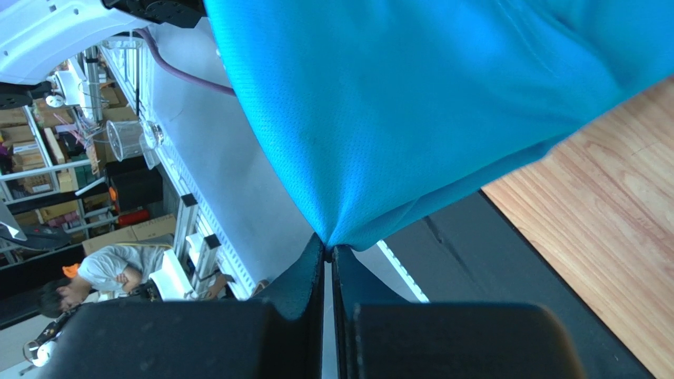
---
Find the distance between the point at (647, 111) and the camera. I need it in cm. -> Around 18.4cm
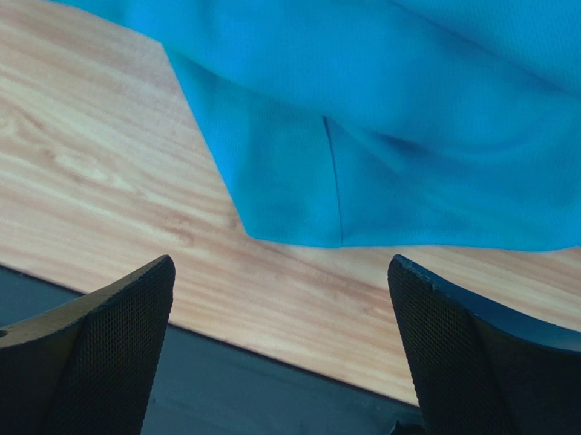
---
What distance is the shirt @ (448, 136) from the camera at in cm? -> Around 14.2cm
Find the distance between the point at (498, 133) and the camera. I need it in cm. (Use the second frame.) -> Around 14.0cm
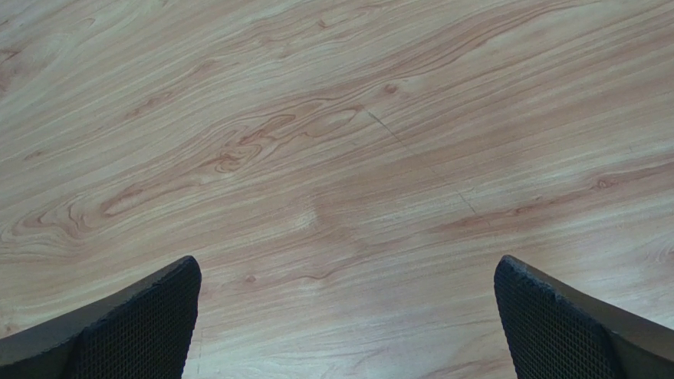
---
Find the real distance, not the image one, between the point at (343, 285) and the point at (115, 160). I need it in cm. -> Around 25.3cm
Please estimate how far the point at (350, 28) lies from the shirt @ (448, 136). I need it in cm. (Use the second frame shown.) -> Around 5.2cm
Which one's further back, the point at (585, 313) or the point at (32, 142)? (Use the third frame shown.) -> The point at (32, 142)
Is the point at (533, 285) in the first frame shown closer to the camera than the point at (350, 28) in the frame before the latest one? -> Nope
